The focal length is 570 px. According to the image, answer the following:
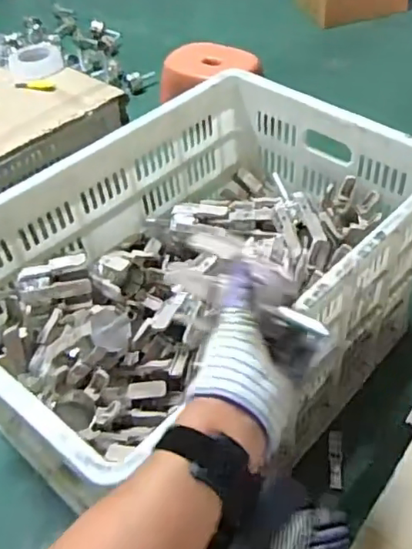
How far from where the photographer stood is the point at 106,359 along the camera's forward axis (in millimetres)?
827

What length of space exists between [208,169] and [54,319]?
0.451 meters

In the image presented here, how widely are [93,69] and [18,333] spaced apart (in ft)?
4.529

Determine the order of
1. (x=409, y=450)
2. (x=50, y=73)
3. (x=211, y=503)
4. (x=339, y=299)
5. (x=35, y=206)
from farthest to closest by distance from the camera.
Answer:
(x=50, y=73) → (x=35, y=206) → (x=339, y=299) → (x=409, y=450) → (x=211, y=503)

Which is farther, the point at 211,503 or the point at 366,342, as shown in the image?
the point at 366,342

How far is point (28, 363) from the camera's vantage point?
0.878 metres

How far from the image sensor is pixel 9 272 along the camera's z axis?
917 millimetres

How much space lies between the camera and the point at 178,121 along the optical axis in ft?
3.336

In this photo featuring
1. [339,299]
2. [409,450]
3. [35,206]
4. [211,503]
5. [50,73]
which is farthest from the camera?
[50,73]

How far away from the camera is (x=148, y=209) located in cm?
107.2

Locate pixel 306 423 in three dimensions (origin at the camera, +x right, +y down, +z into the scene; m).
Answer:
(0.166, 0.238, 0.917)

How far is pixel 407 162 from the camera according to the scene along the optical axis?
0.882 m

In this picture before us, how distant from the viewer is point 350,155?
96.2 centimetres

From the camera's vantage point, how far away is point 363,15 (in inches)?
84.16

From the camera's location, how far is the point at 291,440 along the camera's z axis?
0.873m

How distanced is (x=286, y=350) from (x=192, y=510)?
0.666ft

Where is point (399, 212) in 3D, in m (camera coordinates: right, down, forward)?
(0.264, -0.084, 0.748)

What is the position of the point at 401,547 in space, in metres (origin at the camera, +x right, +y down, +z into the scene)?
(0.200, 0.275, 0.572)

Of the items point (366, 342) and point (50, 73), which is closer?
point (366, 342)

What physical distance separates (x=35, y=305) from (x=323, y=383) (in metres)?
0.453

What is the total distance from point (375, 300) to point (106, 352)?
1.349 feet

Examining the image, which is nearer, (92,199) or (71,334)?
(71,334)

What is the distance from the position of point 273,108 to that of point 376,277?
0.396 meters
